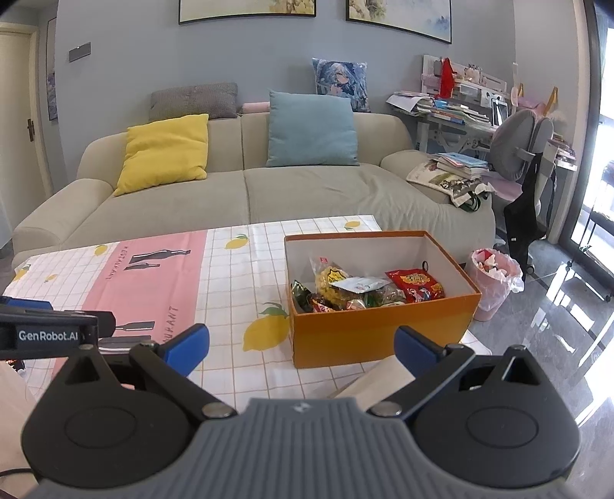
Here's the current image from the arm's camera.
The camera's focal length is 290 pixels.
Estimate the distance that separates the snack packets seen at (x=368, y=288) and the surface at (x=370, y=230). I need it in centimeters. Looks like 34.8 centimeters.
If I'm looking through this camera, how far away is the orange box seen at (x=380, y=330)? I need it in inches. About 15.1 inches from the camera.
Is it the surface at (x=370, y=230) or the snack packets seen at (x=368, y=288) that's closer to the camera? Should be the snack packets seen at (x=368, y=288).
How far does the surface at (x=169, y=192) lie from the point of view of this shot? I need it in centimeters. About 102.4 centimeters from the camera.
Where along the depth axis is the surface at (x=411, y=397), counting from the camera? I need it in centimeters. It's roughly 6.0 centimeters from the lens.
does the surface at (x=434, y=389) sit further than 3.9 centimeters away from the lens yes
